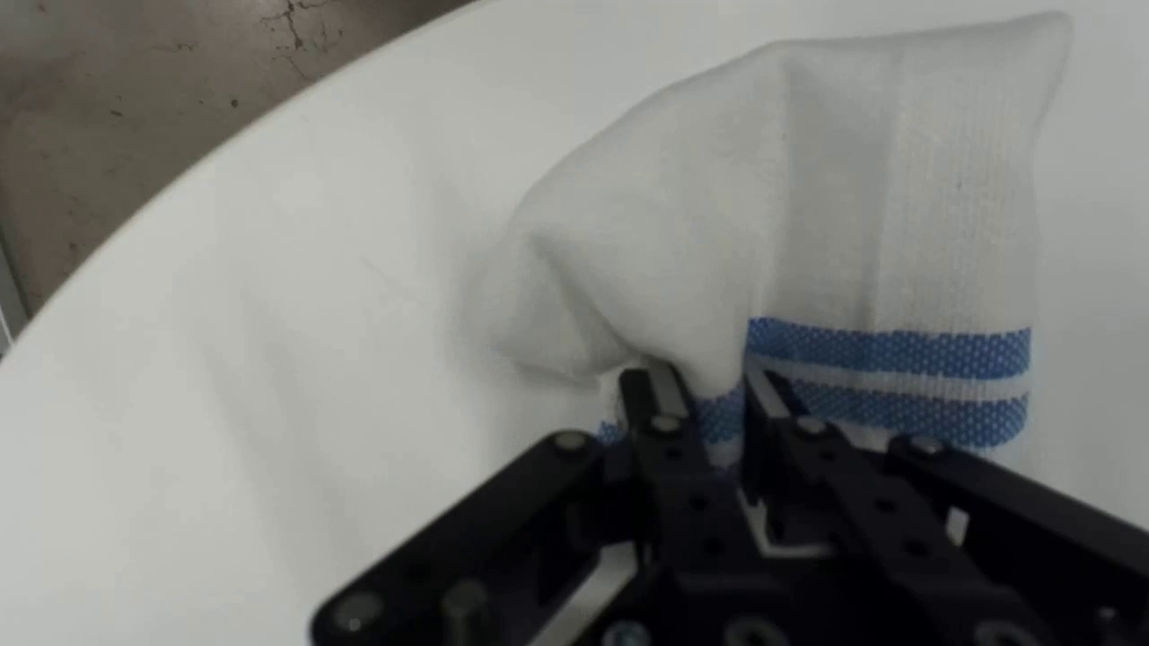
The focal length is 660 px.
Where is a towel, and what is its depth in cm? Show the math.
Position in the image: (787, 221)
Opposite edges: (482, 266), (1036, 230)
Size in the image = √((1036 - 482)² + (266 - 230)²) = 555 px
True size ≈ 12.4 cm
Distance from the camera = focal length × true size / size in the image = 660 × 12.4 / 555 = 14.7 cm
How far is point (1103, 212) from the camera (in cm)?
15.7
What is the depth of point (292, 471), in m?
0.218
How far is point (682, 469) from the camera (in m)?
0.110
